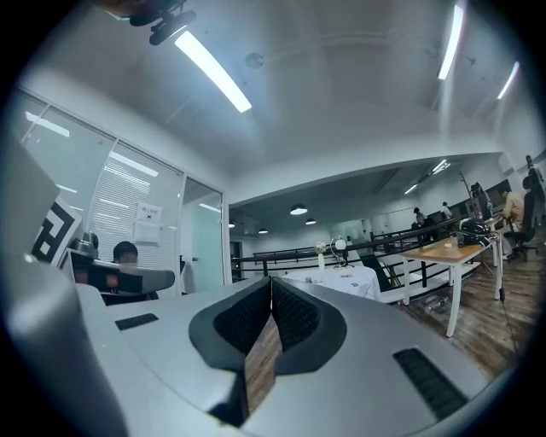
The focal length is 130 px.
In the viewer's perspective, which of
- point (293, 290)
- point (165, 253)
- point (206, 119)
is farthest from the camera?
point (206, 119)

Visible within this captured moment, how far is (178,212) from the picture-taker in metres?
1.638

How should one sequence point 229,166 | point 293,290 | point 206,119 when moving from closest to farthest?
point 293,290
point 206,119
point 229,166

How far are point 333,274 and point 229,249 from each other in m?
1.898

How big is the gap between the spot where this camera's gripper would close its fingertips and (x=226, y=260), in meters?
2.469

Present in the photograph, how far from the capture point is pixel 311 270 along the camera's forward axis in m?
1.590

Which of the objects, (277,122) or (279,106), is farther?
(277,122)

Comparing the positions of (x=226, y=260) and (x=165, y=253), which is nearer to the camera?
(x=165, y=253)

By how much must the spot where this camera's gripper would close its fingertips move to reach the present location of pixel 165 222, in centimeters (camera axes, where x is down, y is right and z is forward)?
(4.0, -144.2, 134.3)

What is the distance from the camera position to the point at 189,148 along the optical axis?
1989 mm

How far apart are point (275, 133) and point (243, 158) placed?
959 millimetres

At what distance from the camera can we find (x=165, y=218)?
145.9 centimetres

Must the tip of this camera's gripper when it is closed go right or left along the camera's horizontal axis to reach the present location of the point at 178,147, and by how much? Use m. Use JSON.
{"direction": "left", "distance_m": 1.626}

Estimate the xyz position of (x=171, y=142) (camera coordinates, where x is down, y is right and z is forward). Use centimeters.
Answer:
(-123.3, -171.6, 165.7)

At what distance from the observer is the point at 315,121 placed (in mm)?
2361

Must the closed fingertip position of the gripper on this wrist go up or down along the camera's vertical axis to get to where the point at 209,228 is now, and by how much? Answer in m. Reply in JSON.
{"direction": "down", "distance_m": 0.213}

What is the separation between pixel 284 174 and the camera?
7.782 feet

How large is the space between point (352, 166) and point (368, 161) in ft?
0.967

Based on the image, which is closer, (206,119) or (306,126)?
(206,119)

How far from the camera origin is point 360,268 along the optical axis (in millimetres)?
1191

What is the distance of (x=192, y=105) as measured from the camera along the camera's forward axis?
161.7 centimetres

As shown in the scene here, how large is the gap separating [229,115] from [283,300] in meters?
2.884

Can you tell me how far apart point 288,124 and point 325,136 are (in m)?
0.900

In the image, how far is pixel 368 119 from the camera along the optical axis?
189.4 cm

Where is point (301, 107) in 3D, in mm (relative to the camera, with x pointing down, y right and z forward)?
(-2211, 576, 2148)

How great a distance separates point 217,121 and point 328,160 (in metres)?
2.208

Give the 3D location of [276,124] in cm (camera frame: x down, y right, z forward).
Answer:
(-200.4, 7.8, 249.1)
